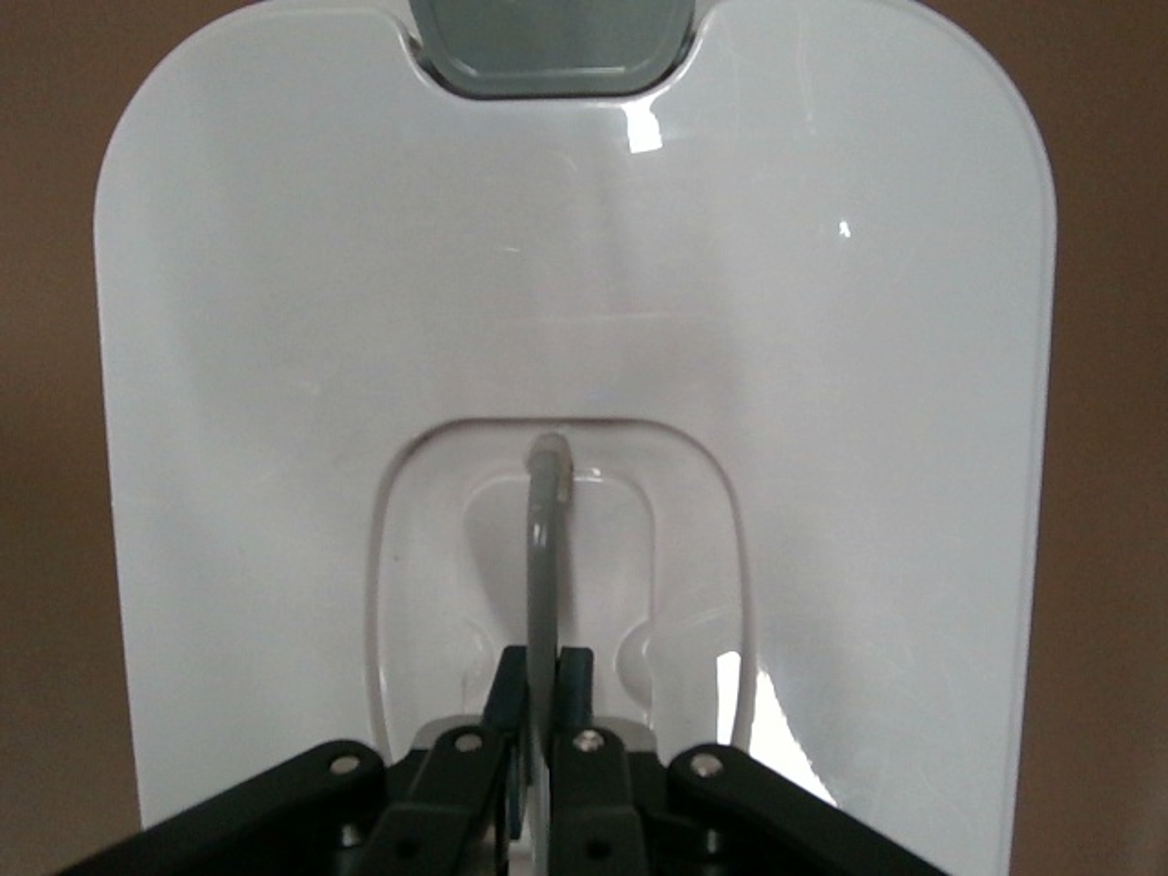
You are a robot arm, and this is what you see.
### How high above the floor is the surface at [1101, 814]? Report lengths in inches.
0.0 in

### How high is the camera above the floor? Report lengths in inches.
16.3 in

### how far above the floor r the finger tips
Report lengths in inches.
10.3 in

